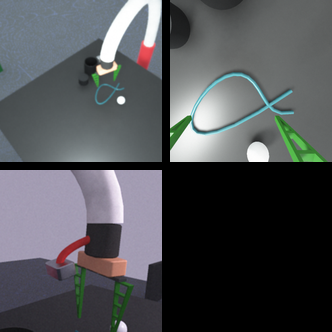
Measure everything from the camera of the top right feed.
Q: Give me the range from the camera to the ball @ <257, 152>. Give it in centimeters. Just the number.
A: 18.3
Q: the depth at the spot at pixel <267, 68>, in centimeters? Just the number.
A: 17.4
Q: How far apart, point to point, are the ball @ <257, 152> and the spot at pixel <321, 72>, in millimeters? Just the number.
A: 171
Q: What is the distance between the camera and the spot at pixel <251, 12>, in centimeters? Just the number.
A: 14.8
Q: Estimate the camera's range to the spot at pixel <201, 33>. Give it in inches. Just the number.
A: 5.8
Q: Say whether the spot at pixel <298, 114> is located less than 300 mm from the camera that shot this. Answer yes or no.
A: yes
